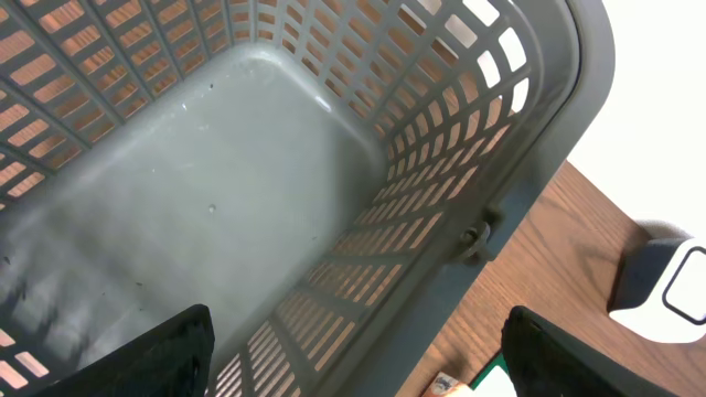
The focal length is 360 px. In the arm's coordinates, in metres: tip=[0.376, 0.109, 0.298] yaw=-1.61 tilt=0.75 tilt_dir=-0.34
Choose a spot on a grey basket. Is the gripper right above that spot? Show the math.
Grey basket: pixel (366, 131)
Going straight down, the gripper lands at: (280, 301)
Error right in the image ≈ 0.087 m
Error up in the image ≈ 0.190 m
Image right, in the arm's axes = (cos(yaw), sin(yaw)) = (cos(-1.61), sin(-1.61)) = (-0.039, -0.999)
Image up, in the arm's axes = (-sin(yaw), cos(yaw)) = (0.999, -0.039)
Move = error right × image right + error up × image up = 0.087 × (-0.039, -0.999) + 0.190 × (0.999, -0.039) = (0.186, -0.094) m
Goal = tip + move = (0.376, 0.109) + (0.186, -0.094) = (0.562, 0.015) m
Distance to move = √(0.186² + (-0.094)²) = 0.208 m
Lined up (within 0.02 m)? 0.208 ≥ 0.02, so no
